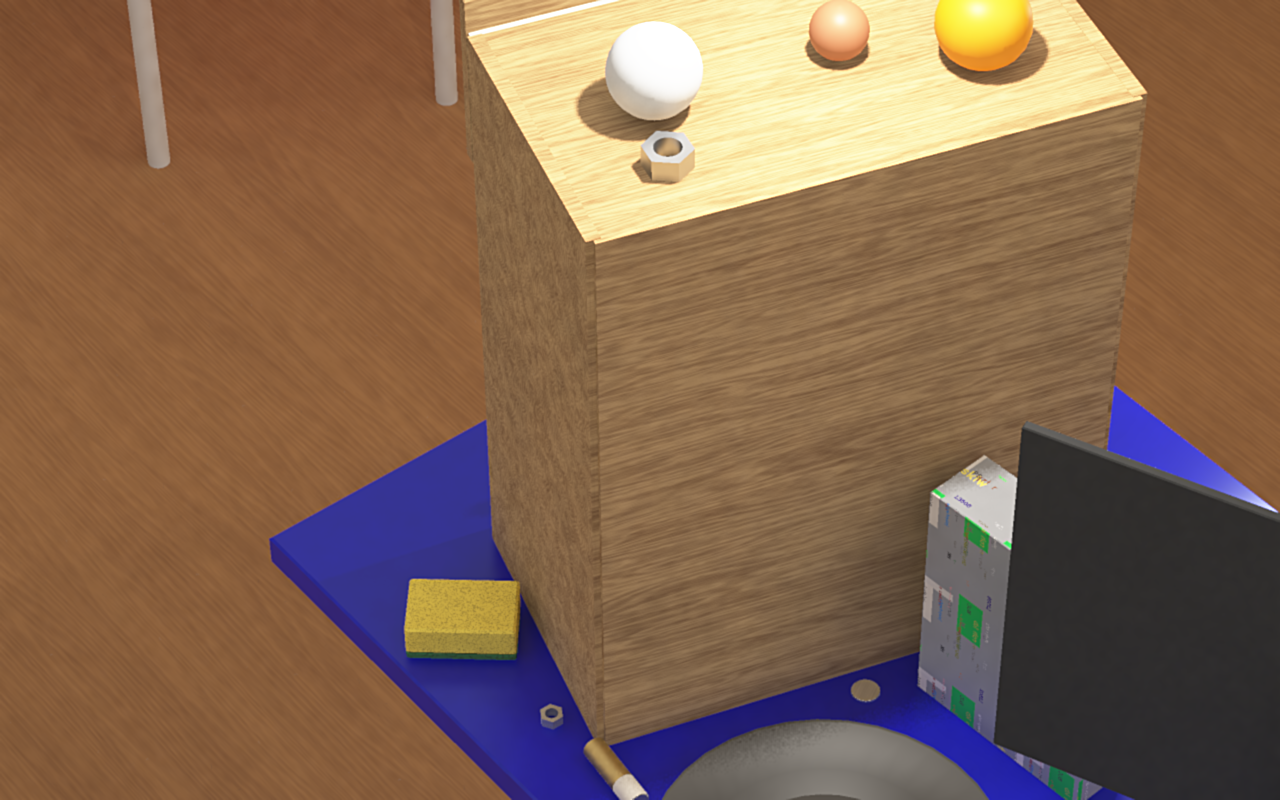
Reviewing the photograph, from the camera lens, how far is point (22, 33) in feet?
16.140

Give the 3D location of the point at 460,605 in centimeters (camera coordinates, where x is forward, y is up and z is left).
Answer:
(288.8, -15.9, 13.9)

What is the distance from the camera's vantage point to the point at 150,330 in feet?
14.778

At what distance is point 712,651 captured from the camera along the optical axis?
2800mm

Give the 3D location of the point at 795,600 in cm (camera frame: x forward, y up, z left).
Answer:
(279.7, -15.0, -11.7)

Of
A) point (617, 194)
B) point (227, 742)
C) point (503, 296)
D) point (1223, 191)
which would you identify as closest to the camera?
point (617, 194)

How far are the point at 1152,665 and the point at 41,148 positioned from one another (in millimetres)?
2496

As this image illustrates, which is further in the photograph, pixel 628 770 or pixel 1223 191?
pixel 1223 191

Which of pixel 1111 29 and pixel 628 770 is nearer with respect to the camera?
pixel 628 770

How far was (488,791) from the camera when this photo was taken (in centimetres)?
398.1

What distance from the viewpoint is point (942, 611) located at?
9.148ft

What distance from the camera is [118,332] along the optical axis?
450.2 centimetres

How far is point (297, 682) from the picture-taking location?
4095 mm

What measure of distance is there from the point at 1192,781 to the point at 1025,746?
0.131m

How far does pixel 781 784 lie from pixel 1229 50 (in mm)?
2313

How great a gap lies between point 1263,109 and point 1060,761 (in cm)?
224.9

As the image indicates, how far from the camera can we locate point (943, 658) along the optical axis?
2.820 m
